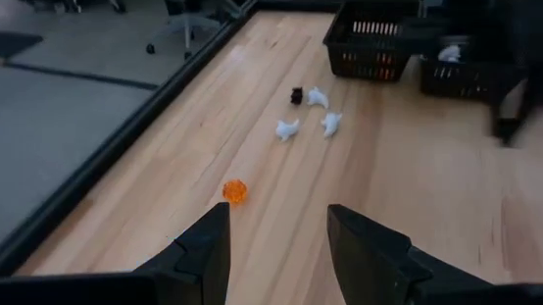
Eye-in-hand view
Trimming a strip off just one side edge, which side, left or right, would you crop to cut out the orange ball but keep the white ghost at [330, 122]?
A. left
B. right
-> A
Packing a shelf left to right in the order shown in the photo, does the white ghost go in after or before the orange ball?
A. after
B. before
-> A
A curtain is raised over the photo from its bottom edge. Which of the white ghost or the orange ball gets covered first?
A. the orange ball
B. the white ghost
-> A
